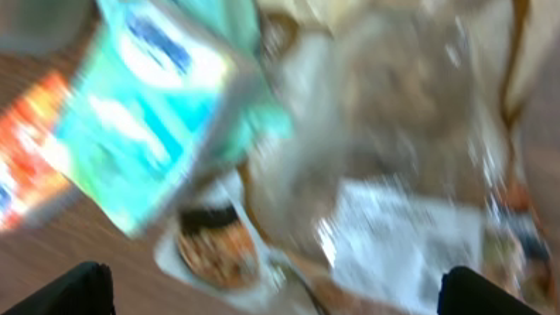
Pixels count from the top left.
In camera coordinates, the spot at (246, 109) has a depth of 17.1 cm.
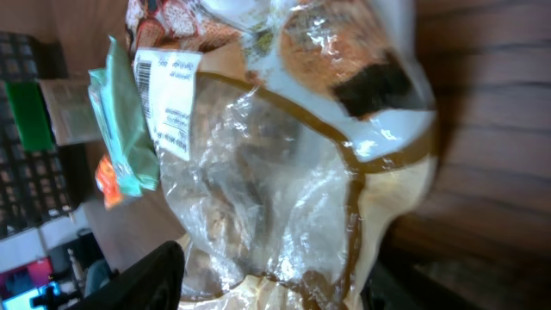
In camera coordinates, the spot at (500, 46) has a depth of 5.7 cm.
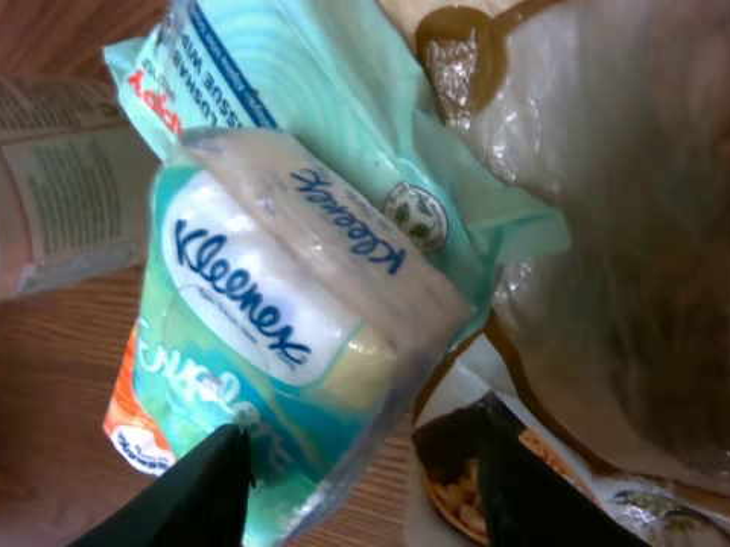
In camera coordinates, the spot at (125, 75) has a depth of 13.3 cm.
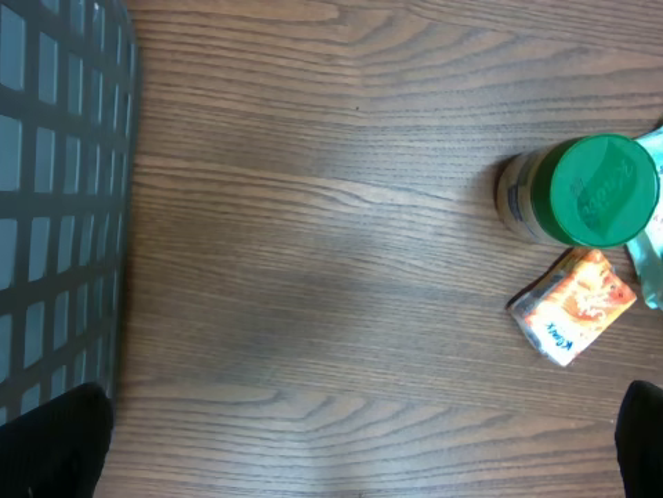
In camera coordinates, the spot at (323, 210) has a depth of 33.1 cm.
